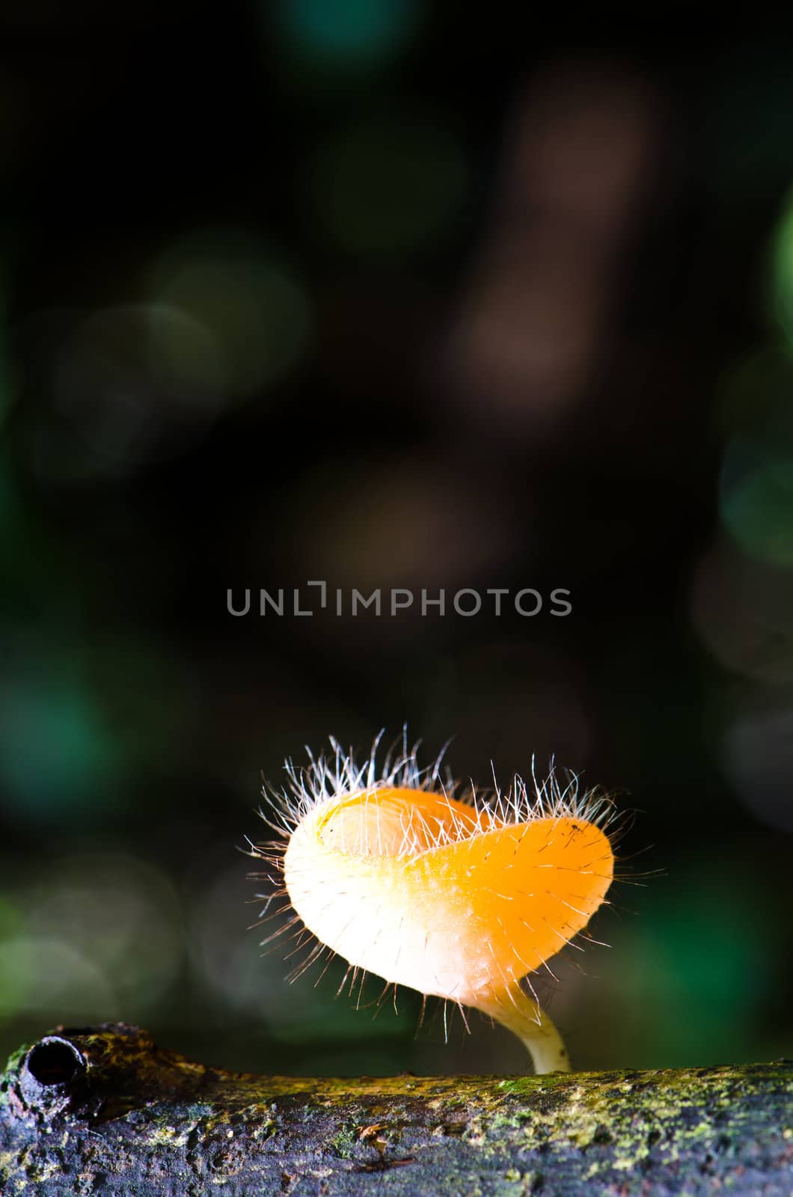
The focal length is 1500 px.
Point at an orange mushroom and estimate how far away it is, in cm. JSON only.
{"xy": [444, 880], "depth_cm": 8.9}
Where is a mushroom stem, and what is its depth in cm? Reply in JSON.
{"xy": [528, 1027], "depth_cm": 9.8}
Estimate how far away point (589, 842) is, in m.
0.09
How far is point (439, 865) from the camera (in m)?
0.09
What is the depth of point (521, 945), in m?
0.09
